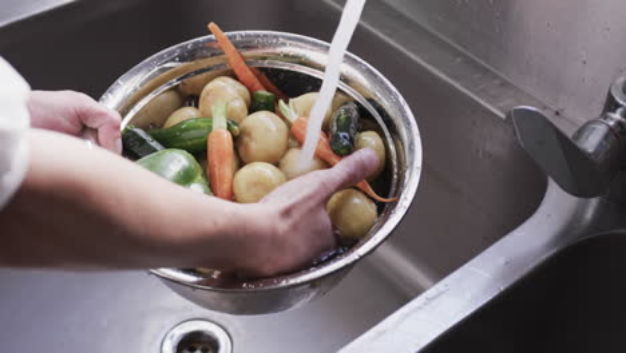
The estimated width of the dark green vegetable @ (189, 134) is 3 centimetres.
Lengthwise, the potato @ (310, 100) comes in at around 5 centimetres.
